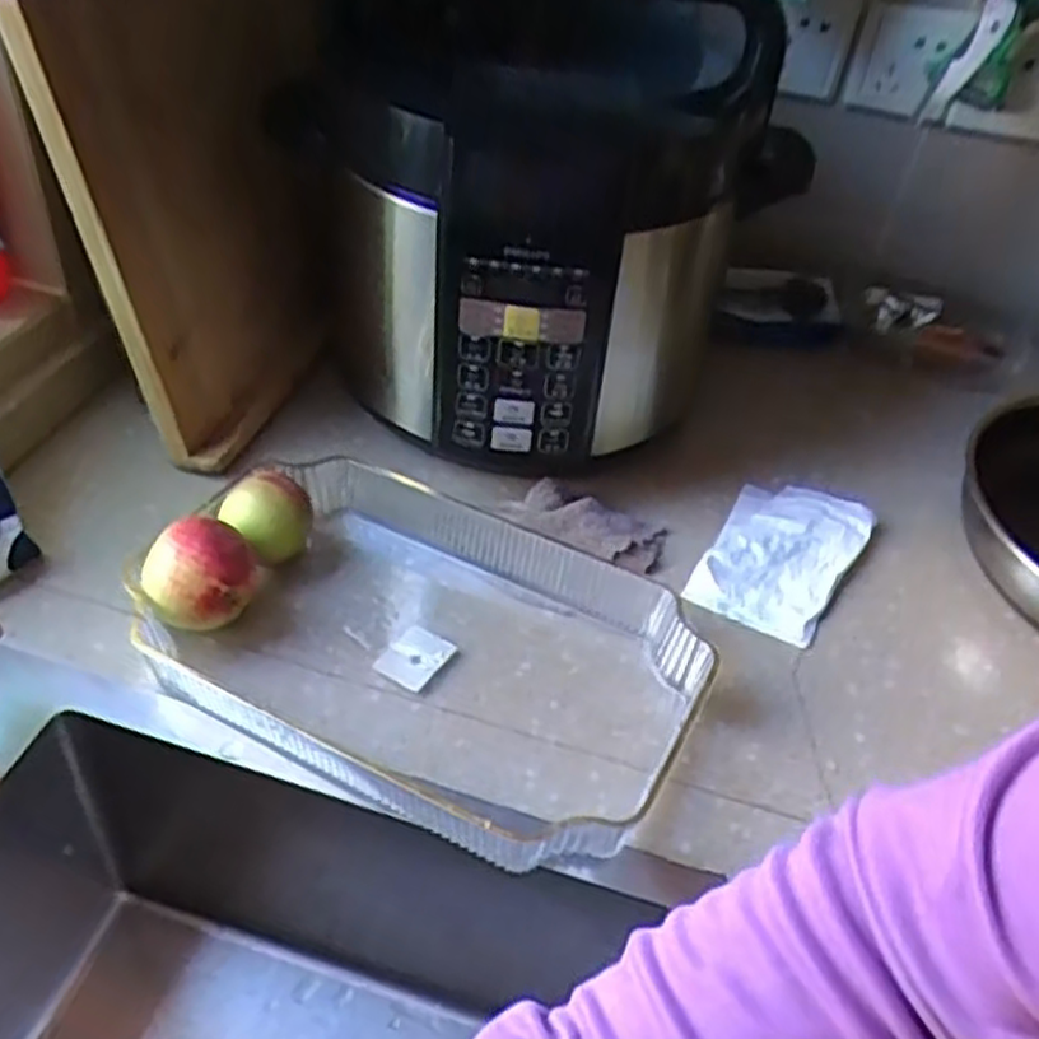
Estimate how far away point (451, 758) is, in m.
0.532
